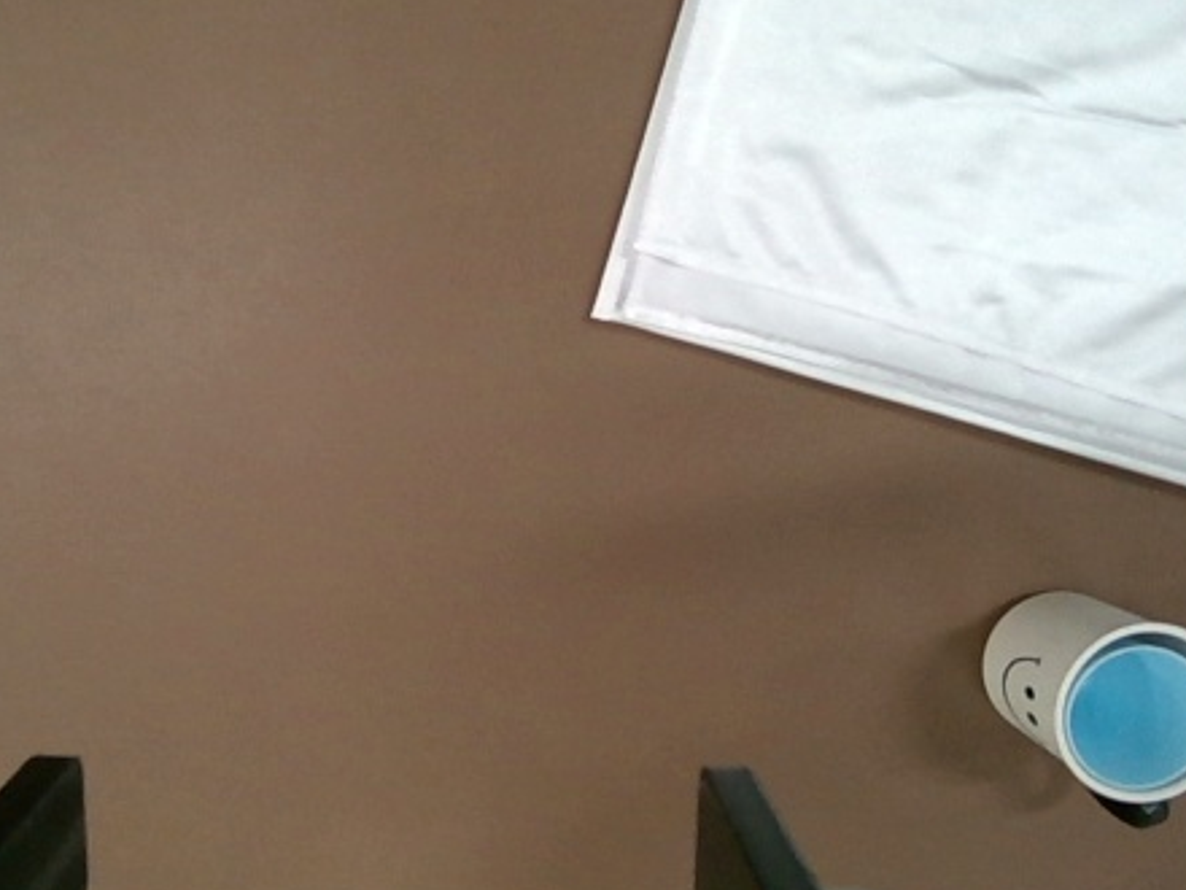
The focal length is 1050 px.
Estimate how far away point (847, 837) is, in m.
0.626
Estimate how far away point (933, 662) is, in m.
0.616
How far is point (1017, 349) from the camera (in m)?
0.596
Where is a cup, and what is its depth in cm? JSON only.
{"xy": [1125, 694], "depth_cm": 53.3}
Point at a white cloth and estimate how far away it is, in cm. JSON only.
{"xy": [974, 168], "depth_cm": 58.9}
